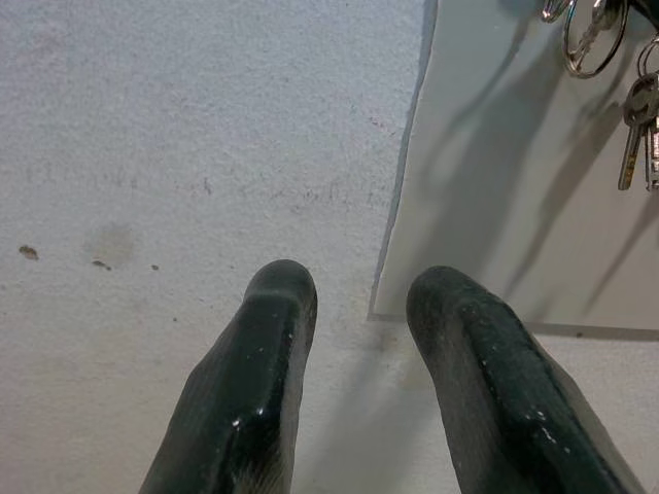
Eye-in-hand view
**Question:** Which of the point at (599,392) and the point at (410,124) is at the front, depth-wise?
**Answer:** the point at (410,124)

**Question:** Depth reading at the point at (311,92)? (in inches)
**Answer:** 7.3 inches

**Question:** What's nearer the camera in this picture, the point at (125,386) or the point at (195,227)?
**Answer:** the point at (195,227)

